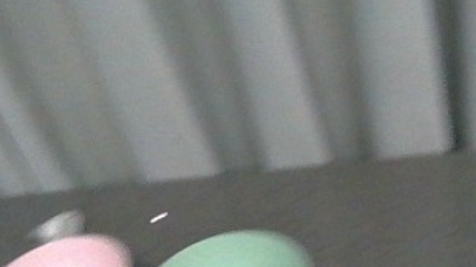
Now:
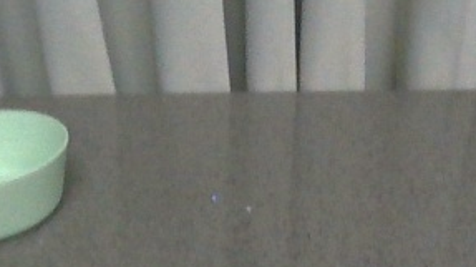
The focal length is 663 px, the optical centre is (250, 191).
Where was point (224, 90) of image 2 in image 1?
[444, 150]
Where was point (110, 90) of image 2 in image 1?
[323, 159]
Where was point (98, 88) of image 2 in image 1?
[311, 158]
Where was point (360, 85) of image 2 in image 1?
out of view
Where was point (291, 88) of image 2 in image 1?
out of view
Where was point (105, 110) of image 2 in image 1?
[324, 187]
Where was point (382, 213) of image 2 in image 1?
out of view
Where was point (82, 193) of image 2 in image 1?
out of view
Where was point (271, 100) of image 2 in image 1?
out of view
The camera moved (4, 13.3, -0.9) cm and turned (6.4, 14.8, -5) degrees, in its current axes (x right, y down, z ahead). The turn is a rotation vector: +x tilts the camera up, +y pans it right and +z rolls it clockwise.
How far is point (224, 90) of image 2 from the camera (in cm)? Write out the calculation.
In image 1: (444, 150)
Lens distortion: small
With the camera's turn undone = (444, 150) rotated by (-6.4, -14.8, 5) degrees = (267, 234)
Shift in y = 234 - 90 = 144 px
Pixels from centre = 234 - 191 = 43 px
Depth = (focal length · move down - pixels from centre · move ahead) / shift = (663 · 13.3 - 43 · (-0.9)) / 144 = (8817.9 - (-38.7)) / 144 = 8856.6 / 144 = 61.5 cm
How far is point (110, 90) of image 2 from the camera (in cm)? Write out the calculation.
In image 1: (323, 159)
Lens distortion: small
With the camera's turn undone = (323, 159) rotated by (-6.4, -14.8, 5) degrees = (150, 232)
Shift in y = 232 - 90 = 142 px
Pixels from centre = 232 - 191 = 41 px
Depth = (focal length · move down - pixels from centre · move ahead) / shift = (663 · 13.3 - 41 · (-0.9)) / 142 = (8817.9 - (-36.9)) / 142 = 8854.8 / 142 = 62.4 cm
